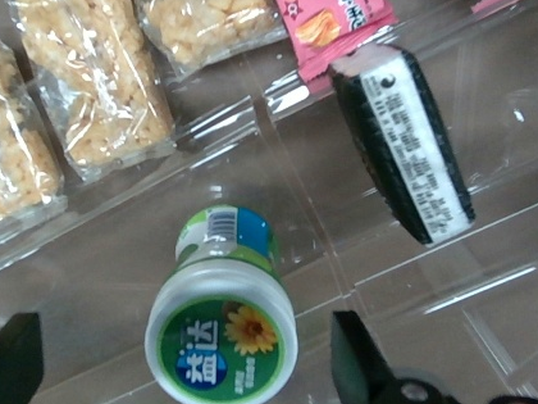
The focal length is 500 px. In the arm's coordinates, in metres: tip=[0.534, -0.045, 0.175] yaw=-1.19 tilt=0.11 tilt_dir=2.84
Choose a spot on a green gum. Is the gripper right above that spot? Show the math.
Green gum: pixel (222, 330)
Going straight down, the gripper lands at: (199, 283)
Gap right in the picture ~ 0.008 m
Gap up in the picture ~ -0.016 m
Picture right, in the arm's axes = (cos(yaw), sin(yaw)) = (cos(-1.19), sin(-1.19)) = (0.372, -0.928)
Picture up, in the arm's axes = (-sin(yaw), cos(yaw)) = (0.928, 0.372)
Move = gap right * picture right + gap up * picture up = 0.008 * (0.372, -0.928) + (-0.016) * (0.928, 0.372) = (-0.012, -0.013) m
Target = tip + move = (0.534, -0.045) + (-0.012, -0.013) = (0.522, -0.058) m
Distance to move = sqrt((-0.012)**2 + (-0.013)**2) = 0.018 m
Lined up (within 0.02 m)? 0.018 < 0.02, so yes
